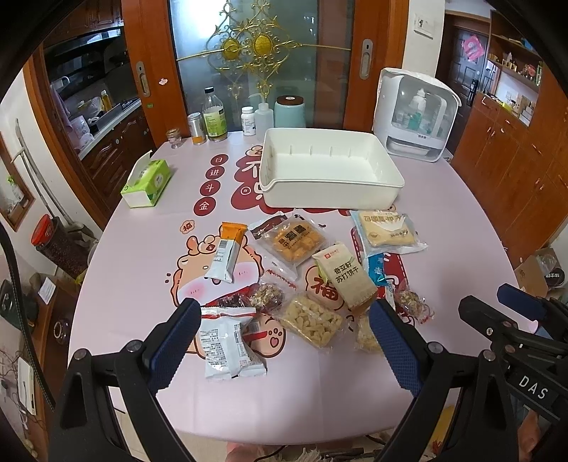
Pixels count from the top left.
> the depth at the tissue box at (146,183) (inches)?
18.0 inches.
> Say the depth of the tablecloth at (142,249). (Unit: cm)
41.8 centimetres.
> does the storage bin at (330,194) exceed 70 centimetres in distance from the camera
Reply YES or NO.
NO.
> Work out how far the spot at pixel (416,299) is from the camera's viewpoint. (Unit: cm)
31.6 centimetres.
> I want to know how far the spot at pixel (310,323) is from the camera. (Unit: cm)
30.4 centimetres.
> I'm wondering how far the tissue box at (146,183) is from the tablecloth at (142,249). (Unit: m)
0.169 metres.
